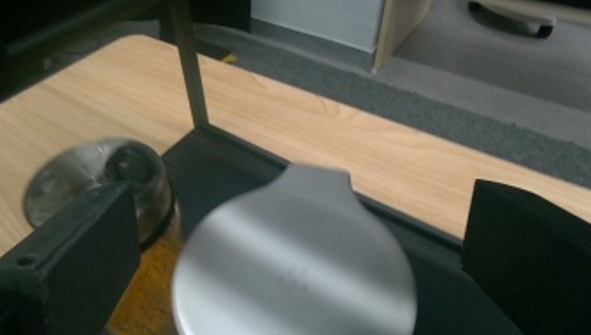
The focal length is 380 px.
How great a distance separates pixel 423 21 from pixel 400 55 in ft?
1.315

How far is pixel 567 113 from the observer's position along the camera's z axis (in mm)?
1511

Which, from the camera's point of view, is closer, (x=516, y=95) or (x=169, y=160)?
(x=169, y=160)

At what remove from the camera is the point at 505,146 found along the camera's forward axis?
1.375 metres

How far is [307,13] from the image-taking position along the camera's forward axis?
1.749 meters

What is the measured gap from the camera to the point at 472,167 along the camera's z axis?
0.361 metres

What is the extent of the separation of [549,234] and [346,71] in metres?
1.696

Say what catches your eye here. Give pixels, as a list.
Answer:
- spice jar (295, 281)

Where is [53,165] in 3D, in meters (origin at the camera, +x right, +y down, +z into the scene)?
(-0.113, -0.001, 0.170)

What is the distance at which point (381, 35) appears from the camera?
5.356 ft

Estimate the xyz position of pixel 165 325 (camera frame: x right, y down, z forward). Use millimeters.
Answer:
(-73, 89, 209)

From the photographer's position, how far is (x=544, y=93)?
1.602m

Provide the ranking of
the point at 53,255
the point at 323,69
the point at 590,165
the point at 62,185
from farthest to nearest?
the point at 323,69, the point at 590,165, the point at 62,185, the point at 53,255

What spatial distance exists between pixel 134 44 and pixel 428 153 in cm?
42.1

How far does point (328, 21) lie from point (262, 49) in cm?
33.8

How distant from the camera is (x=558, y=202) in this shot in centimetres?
33.4

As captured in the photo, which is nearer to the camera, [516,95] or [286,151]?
[286,151]

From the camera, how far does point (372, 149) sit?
37.2 cm
